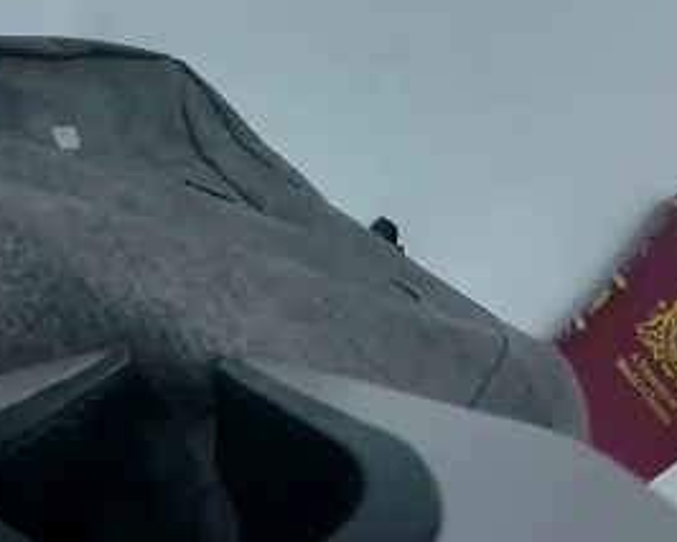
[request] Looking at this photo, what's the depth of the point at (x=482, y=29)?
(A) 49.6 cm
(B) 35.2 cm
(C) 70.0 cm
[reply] B
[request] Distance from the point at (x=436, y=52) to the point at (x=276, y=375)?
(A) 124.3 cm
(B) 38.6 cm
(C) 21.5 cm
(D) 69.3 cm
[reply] B
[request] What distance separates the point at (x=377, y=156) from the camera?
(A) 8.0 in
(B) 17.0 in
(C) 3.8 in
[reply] B
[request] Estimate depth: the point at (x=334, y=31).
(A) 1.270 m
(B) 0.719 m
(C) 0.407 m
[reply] C
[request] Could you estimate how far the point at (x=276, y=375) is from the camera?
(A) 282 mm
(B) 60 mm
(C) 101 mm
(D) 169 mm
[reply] C
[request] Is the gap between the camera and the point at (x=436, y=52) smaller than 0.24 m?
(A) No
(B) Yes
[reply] A
